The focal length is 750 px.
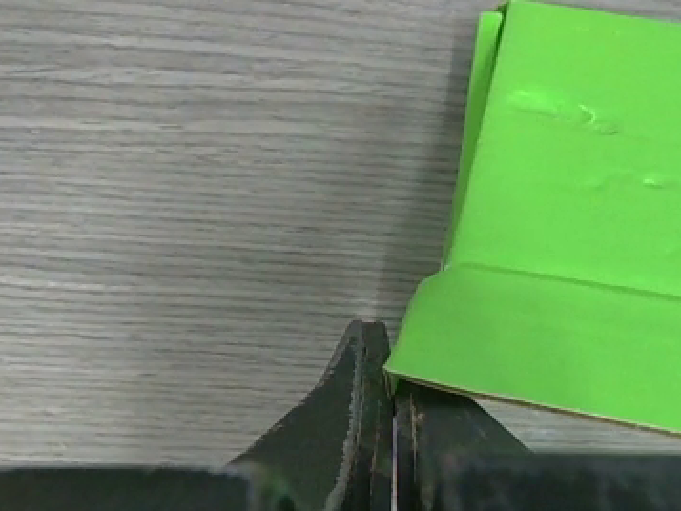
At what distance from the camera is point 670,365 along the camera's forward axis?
0.11 m

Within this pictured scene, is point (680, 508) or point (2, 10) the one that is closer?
point (680, 508)

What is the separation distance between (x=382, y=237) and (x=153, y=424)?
0.225ft

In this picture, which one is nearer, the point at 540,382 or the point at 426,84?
the point at 540,382

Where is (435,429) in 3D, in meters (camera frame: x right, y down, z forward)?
(0.012, 0.022, 0.092)

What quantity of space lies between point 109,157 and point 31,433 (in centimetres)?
6.5

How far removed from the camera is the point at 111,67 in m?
0.18

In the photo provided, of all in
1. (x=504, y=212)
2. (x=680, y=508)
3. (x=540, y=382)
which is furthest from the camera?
(x=504, y=212)

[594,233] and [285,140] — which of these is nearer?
[594,233]

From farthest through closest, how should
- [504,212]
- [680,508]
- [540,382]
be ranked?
1. [504,212]
2. [540,382]
3. [680,508]

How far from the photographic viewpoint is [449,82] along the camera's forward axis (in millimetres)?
186

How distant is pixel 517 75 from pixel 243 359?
3.50 inches

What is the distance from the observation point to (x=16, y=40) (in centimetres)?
18.0

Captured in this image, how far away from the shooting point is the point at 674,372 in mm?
105

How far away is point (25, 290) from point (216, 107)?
60 millimetres

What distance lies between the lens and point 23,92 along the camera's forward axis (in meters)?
0.18

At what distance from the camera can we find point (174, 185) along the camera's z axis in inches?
7.09

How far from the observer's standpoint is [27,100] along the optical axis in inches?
7.07

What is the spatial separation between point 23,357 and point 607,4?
0.548 ft

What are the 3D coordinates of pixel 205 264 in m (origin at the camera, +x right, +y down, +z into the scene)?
(-0.031, 0.002, 0.179)

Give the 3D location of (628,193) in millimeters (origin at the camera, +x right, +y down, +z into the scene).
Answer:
(50, -11, 126)

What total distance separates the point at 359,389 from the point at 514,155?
2.03 inches

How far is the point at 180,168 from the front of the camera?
0.18m
